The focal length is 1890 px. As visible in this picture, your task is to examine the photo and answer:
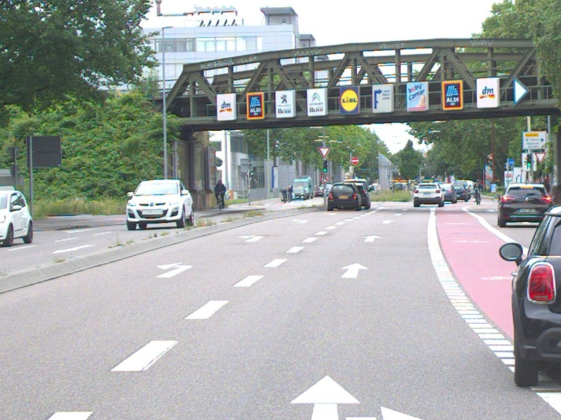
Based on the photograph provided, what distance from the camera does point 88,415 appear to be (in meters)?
12.5

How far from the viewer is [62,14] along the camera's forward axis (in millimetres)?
79623

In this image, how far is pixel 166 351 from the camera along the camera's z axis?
17281 millimetres

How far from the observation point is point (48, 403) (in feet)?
43.6

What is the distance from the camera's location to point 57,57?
263ft

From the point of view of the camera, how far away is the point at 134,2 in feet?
259

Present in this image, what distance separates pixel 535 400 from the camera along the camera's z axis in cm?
1352

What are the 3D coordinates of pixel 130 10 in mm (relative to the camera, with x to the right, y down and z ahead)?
(-6233, -8234, 78774)

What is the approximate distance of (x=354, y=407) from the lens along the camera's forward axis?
13.1 metres

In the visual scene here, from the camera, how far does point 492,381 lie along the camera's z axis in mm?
14832
